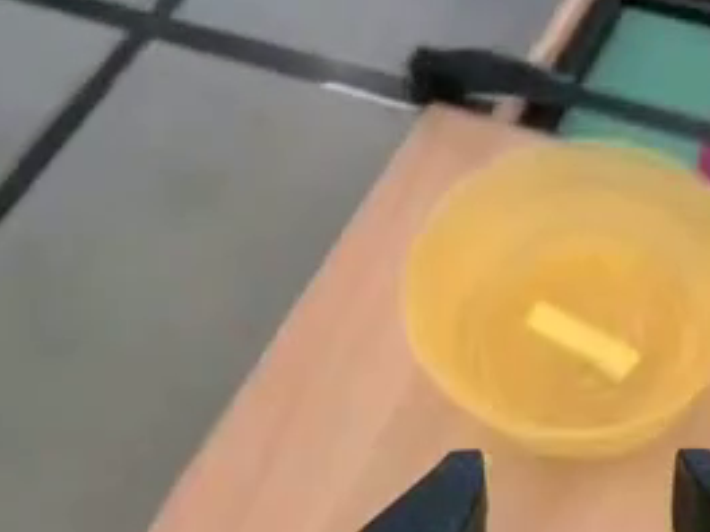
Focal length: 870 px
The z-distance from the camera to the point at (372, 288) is 0.36 metres.
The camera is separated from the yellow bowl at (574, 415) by 0.30 metres.
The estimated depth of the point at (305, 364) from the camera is 0.35 metres.
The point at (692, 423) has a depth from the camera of 0.29 metres.
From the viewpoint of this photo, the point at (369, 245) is 0.37 metres away.
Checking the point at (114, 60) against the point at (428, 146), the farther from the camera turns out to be the point at (114, 60).
